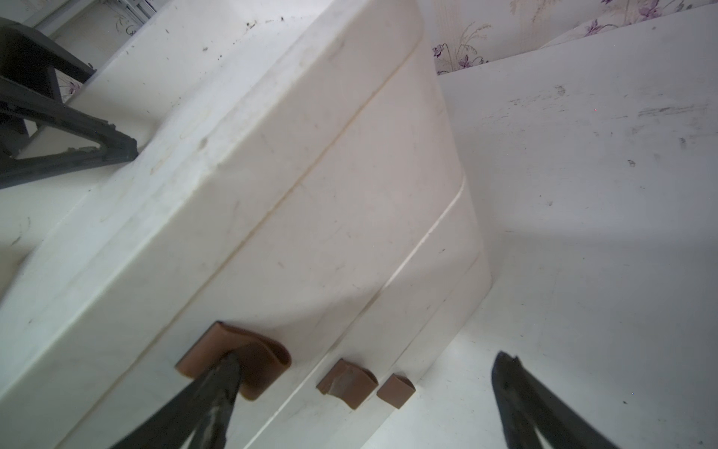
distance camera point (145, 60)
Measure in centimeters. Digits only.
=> 18.1
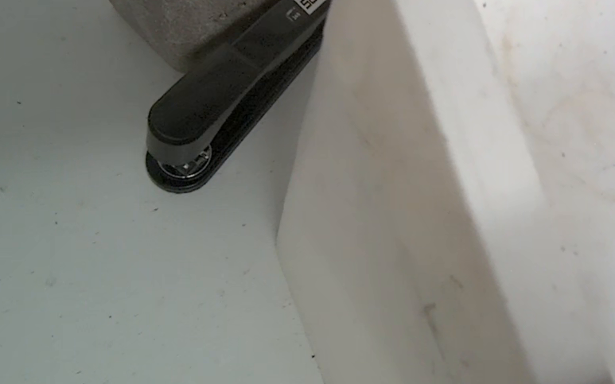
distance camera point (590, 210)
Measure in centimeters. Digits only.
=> 11.1
